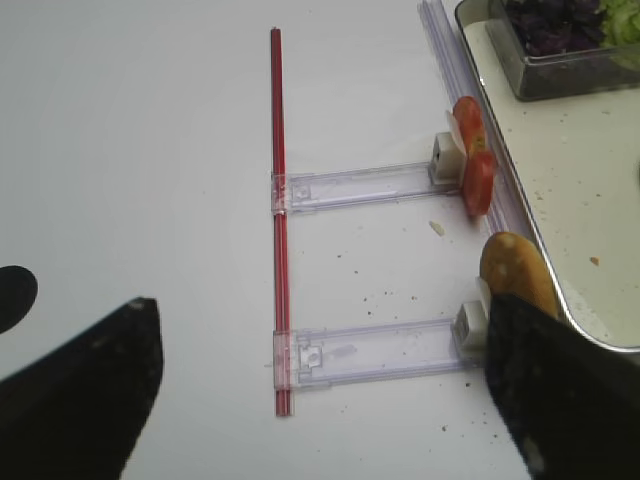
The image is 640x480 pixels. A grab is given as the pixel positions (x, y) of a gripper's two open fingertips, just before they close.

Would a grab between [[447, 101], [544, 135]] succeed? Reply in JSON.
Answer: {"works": false, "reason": "slips"}

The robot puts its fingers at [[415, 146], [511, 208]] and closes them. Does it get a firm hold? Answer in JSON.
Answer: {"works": true}

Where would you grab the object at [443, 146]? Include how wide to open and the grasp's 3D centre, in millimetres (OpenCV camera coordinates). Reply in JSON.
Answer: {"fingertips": [[425, 171], [500, 161]], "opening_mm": 56, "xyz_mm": [107, -38, 371]}

